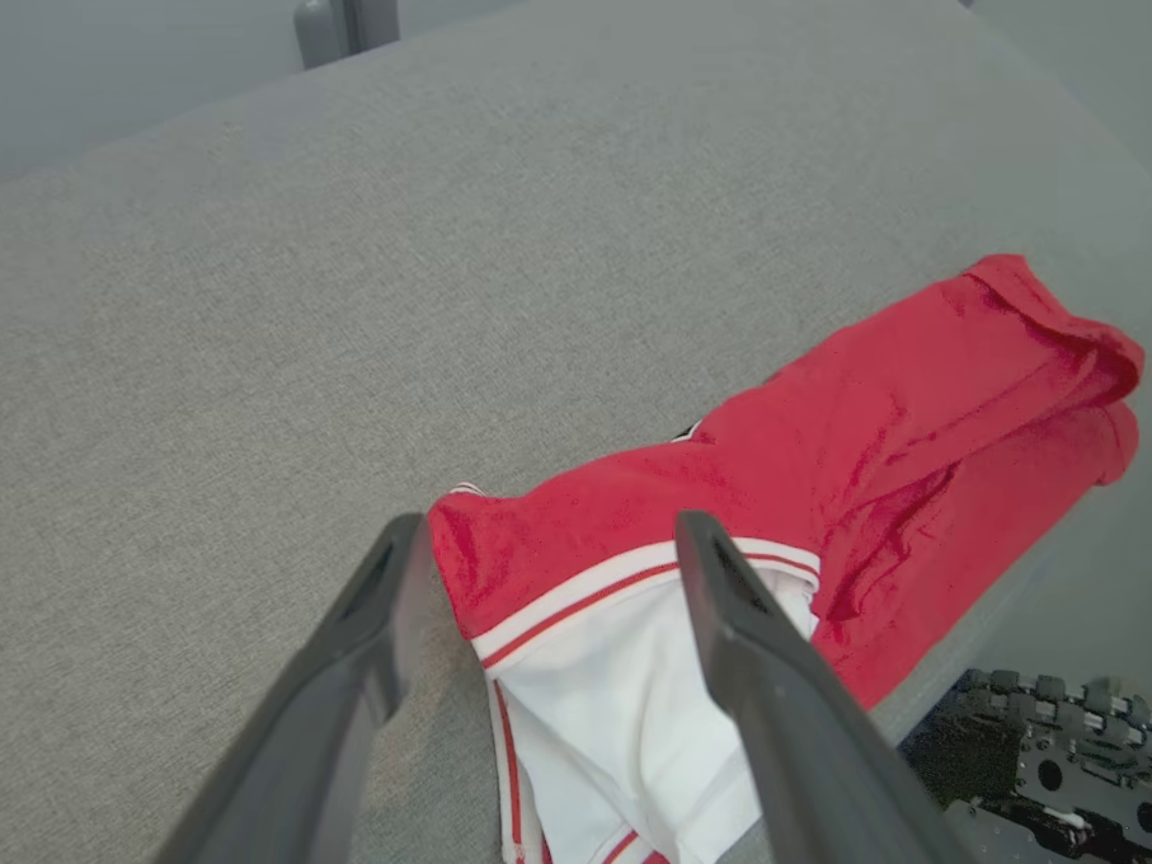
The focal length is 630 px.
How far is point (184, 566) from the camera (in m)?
0.252
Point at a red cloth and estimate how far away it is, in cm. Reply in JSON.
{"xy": [922, 442], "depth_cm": 31.2}
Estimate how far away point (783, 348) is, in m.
0.332
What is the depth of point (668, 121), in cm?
38.3
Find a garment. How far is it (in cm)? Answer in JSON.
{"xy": [883, 472], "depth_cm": 30.3}
